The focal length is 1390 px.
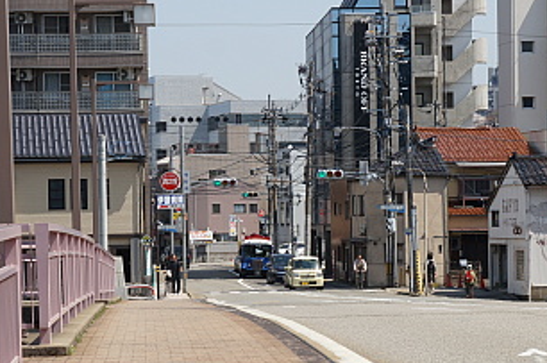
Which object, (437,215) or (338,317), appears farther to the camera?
(437,215)

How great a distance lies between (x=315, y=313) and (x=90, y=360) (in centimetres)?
1119

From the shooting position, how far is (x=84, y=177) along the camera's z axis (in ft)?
215

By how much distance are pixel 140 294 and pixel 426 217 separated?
86.3 feet

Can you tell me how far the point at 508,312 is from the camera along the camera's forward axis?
2493 centimetres

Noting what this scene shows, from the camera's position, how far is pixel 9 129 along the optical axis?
52.4 ft

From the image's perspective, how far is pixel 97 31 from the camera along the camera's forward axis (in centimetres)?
7283

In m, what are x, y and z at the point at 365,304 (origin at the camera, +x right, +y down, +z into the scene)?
(1.98, 2.66, 29.95)

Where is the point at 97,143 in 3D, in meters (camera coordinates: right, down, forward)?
(-6.83, -1.46, 53.84)

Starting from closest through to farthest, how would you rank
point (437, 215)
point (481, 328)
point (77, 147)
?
1. point (481, 328)
2. point (77, 147)
3. point (437, 215)

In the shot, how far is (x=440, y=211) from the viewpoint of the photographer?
78820 millimetres

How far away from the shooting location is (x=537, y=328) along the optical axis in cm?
1975

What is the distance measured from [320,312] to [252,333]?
8095mm

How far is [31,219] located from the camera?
211 ft

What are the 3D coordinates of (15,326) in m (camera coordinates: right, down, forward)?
(-1.94, 1.09, 10.40)

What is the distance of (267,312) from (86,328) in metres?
8.84

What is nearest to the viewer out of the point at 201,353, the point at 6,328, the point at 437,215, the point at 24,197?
the point at 6,328

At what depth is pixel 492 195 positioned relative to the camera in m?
70.8

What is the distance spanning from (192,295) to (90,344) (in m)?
49.4

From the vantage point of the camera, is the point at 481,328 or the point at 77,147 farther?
the point at 77,147

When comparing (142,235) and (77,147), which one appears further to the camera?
(142,235)

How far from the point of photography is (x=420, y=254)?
257 feet

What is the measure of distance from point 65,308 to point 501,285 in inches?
2217
